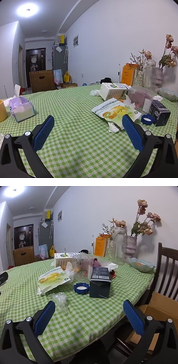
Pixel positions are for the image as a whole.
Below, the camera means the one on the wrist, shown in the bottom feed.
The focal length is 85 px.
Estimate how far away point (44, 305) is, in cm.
20.9
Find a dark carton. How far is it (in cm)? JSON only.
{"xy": [100, 284], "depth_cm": 23.6}
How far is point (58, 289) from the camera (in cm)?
29.4
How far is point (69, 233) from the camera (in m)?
1.617
